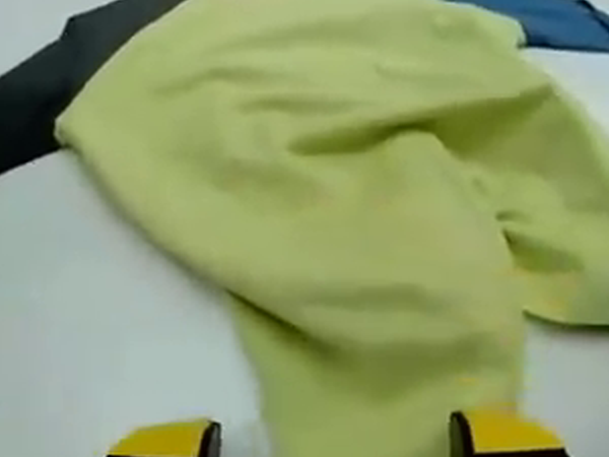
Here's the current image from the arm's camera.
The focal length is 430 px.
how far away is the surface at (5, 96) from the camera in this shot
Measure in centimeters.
20.9cm.
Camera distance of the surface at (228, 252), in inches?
6.8in.
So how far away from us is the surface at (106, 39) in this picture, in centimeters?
26.3cm.
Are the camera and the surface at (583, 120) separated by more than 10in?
No.
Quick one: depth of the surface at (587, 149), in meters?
0.181m.
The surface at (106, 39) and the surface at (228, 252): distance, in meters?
0.202m.
